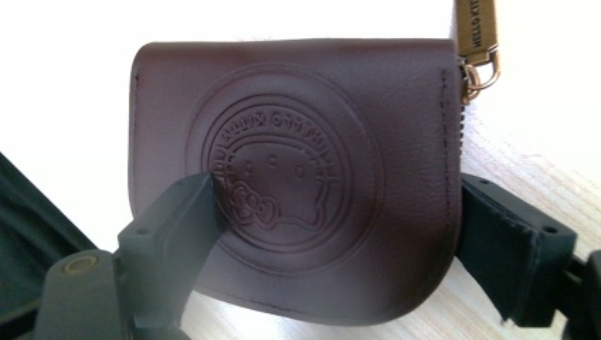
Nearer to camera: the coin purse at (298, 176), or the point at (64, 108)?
coin purse at (298, 176)
